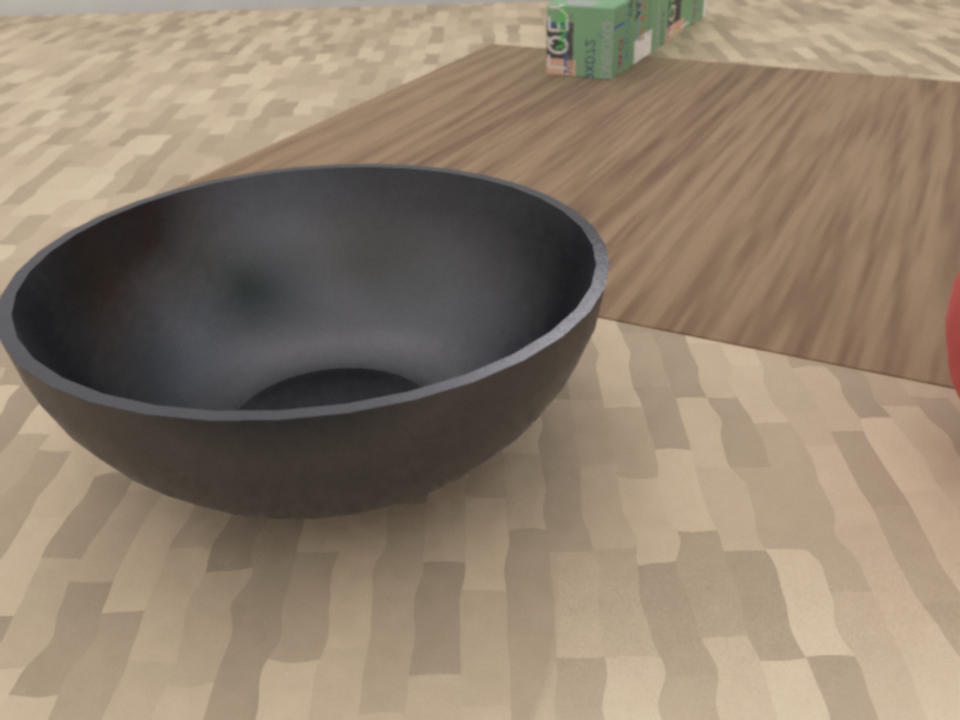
Guess how far the spot at column 595, row 392 is from the lens. Give it in centimetres. A rough figure will do.
=> In camera coordinates, the spot at column 595, row 392 has a depth of 26 centimeters.
How far is the bowl at pixel column 308, row 332 from where the picture was taken, in centimetres? A rough figure will do.
=> The z-distance from the camera to the bowl at pixel column 308, row 332 is 27 centimeters.
What depth does the camera see the box at pixel column 612, row 33 at, in centimetres? A rough figure will do.
=> From where the picture was taken, the box at pixel column 612, row 33 is about 53 centimeters away.
Please report the distance between the lens and the spot at column 226, row 358. Give it in centimetres. A rough figure will do.
=> The estimated depth of the spot at column 226, row 358 from the camera is 26 centimeters.
Under 9 centimeters from the camera, the spot at column 488, row 437?
=> nope
How far off is the spot at column 468, row 479 from whoever took this picture, in centimetres? A rough figure will do.
=> The depth of the spot at column 468, row 479 is 23 centimeters.
